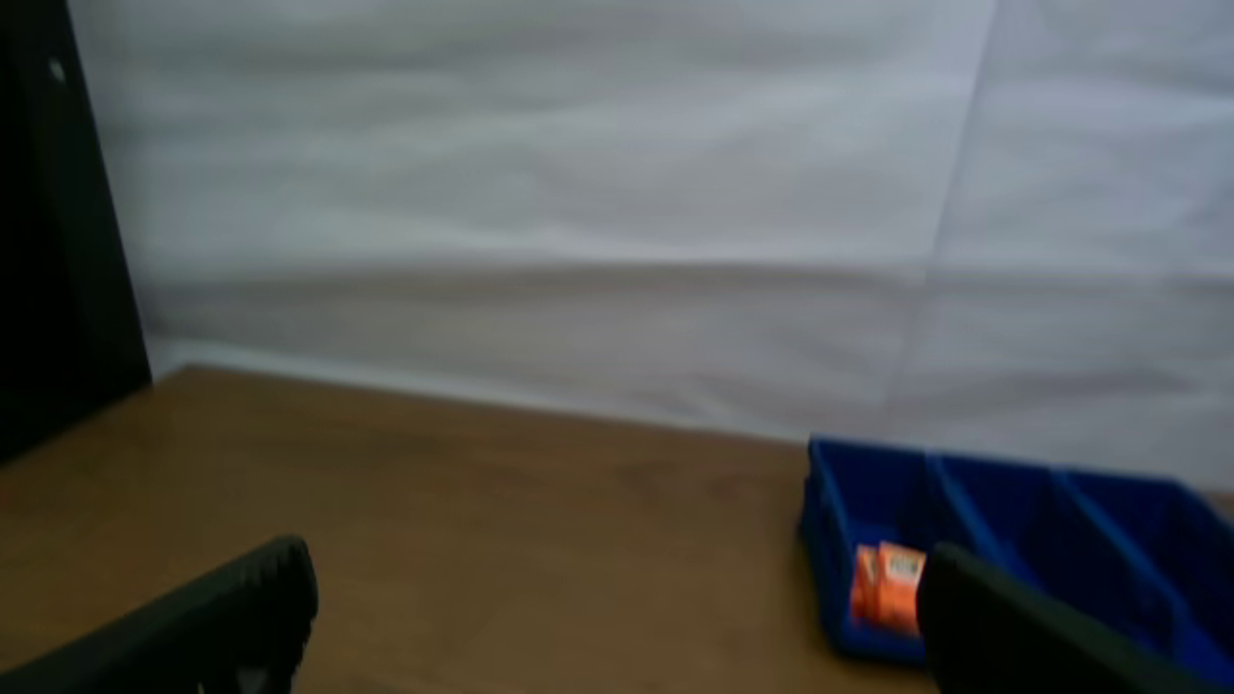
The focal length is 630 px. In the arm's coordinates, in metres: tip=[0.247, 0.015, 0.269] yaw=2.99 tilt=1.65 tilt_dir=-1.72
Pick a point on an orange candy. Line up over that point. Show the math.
Orange candy: pixel (887, 583)
Going straight down, the gripper lands: below the picture
Gap right in the picture ≈ 0.199 m
Gap up in the picture ≈ 0.268 m
Picture right, in the arm's axes = (cos(yaw), sin(yaw)) = (cos(2.99), sin(2.99)) = (-0.989, 0.151)
Picture up, in the arm's axes = (-sin(yaw), cos(yaw)) = (-0.151, -0.989)
Move = gap right × picture right + gap up × picture up = 0.199 × (-0.989, 0.151) + 0.268 × (-0.151, -0.989) = (-0.237, -0.235) m
Target = tip + move = (0.247, 0.015) + (-0.237, -0.235) = (0.010, -0.220) m
Distance to move = √((-0.237)² + (-0.235)²) = 0.334 m
Lined up already (within 0.02 m)? 0.334 ≥ 0.02, so no
